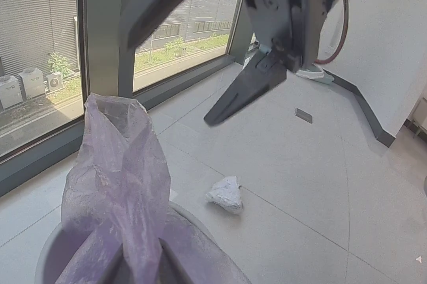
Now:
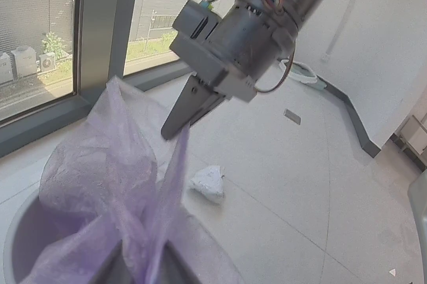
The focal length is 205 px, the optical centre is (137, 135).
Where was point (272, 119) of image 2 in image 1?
[284, 120]
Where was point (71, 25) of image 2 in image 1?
[76, 43]
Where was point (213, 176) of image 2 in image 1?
[231, 187]
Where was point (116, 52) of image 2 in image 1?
[123, 66]
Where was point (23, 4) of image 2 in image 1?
[27, 27]
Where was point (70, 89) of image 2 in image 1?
[81, 107]
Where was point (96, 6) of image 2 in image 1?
[99, 23]
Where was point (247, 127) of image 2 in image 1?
[259, 131]
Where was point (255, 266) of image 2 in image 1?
[277, 273]
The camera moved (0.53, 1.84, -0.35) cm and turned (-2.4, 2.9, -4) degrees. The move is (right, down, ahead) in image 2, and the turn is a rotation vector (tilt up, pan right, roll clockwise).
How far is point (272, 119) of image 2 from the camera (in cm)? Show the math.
Match in image 1: (284, 120)
Lens distortion: too large to triangulate
Depth: about 98.5 cm
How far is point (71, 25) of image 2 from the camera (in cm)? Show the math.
Match in image 1: (76, 43)
Lens distortion: too large to triangulate
Depth: about 56.6 cm
